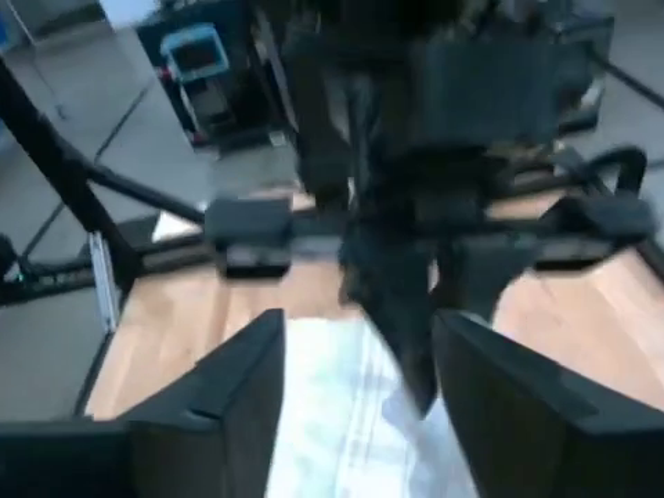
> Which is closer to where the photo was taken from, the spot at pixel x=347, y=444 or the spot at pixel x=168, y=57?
the spot at pixel x=347, y=444
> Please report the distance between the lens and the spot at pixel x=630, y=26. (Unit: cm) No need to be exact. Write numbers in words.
three hundred fourteen centimetres
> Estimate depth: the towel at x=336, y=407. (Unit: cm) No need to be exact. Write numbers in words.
fifty centimetres
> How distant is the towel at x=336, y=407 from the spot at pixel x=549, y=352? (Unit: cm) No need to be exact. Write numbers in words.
twenty-four centimetres
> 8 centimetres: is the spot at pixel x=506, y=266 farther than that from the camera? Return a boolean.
true
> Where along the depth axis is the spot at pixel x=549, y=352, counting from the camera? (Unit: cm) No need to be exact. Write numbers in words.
forty-nine centimetres
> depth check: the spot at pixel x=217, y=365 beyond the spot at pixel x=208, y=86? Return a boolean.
false
